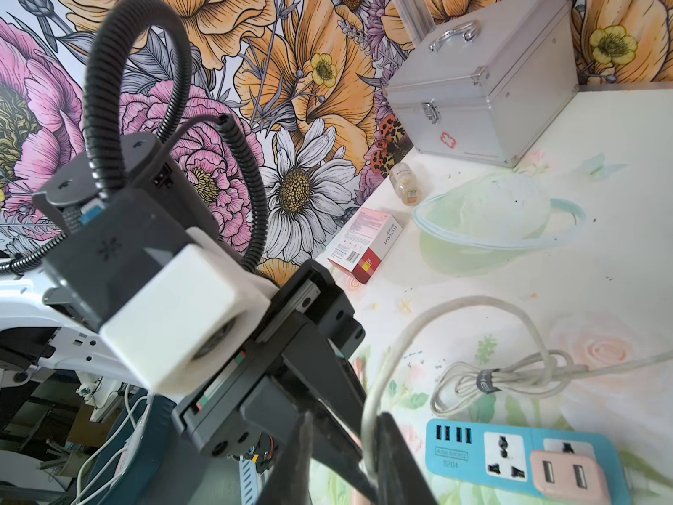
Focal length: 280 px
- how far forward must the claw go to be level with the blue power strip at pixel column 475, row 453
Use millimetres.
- 112mm in the pointing direction.
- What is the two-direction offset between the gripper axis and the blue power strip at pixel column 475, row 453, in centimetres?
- It's 13.1cm to the right and 19.6cm down.
